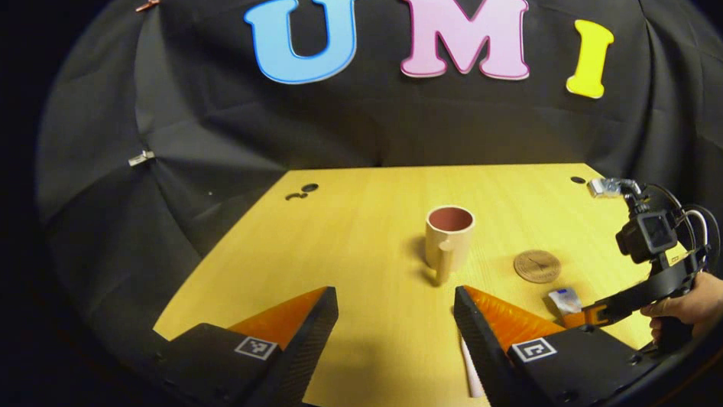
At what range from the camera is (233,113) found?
0.632 meters

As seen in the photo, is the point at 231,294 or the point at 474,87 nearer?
the point at 231,294

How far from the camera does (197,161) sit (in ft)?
2.163

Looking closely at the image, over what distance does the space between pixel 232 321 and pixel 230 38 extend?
0.760 m

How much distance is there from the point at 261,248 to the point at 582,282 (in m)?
0.627

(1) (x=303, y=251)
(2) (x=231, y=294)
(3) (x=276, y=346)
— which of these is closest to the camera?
(3) (x=276, y=346)

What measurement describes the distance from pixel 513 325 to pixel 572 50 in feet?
2.559

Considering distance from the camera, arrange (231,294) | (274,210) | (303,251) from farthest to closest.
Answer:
1. (274,210)
2. (303,251)
3. (231,294)

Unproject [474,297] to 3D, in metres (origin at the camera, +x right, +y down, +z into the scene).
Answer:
(0.065, 0.066, 0.126)

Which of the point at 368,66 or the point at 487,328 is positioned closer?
the point at 487,328

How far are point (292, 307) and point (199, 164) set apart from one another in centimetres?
76.0

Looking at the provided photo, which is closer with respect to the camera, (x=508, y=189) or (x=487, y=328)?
(x=487, y=328)

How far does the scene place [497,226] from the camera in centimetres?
46.2

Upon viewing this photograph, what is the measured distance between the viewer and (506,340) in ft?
0.253

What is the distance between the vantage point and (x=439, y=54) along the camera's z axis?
18.44 inches

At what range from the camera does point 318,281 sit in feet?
1.321

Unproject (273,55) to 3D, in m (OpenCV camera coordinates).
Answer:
(-0.249, -0.423, 0.500)

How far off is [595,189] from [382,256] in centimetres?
63.1

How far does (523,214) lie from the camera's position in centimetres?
47.4

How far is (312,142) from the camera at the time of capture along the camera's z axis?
70.6 centimetres

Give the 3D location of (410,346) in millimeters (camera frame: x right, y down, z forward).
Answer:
(57, 224, 275)

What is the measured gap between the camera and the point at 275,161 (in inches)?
30.07

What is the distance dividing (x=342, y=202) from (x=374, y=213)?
0.102 m
